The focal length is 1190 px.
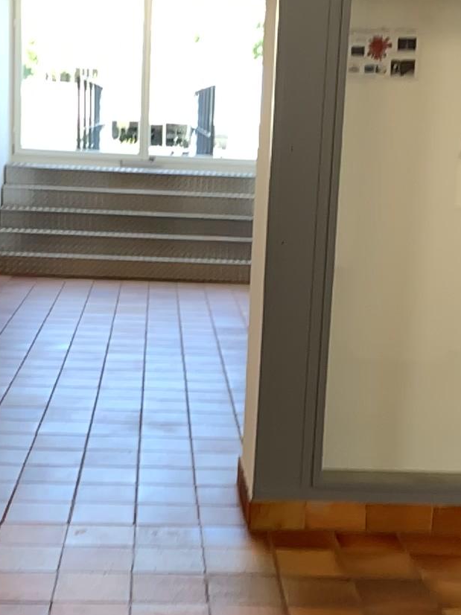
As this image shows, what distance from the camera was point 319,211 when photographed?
4.42m

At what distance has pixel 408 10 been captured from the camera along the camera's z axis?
15.2 feet

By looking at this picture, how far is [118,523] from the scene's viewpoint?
4606mm

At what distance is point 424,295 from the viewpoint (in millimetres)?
4836

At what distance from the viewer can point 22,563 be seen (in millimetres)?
4168

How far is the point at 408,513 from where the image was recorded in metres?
4.73

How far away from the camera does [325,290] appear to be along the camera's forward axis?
4640mm

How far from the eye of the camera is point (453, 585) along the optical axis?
163 inches
